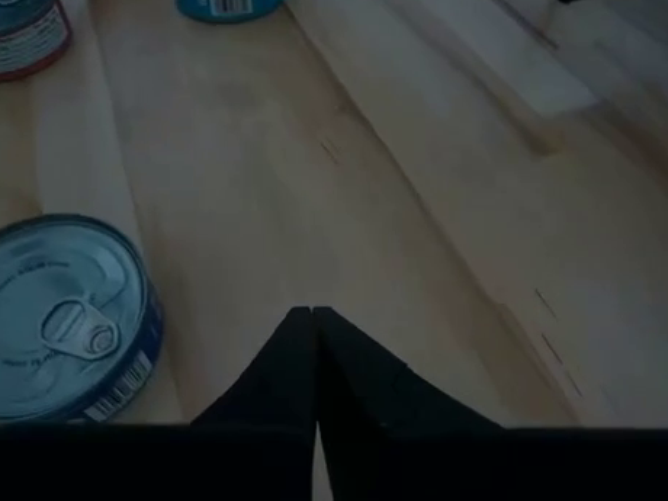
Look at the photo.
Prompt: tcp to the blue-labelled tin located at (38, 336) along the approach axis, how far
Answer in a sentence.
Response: Along the gripper's pointing direction, the blue-labelled tin located at (38, 336) lies ahead of the fingertips by 1.9 inches.

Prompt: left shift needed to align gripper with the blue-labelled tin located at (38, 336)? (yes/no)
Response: Yes

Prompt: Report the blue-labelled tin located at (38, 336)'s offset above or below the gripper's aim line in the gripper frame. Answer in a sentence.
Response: From the hand camera's perspective, the blue-labelled tin located at (38, 336) is offset from the gripper centerline by 1.4 inches down.

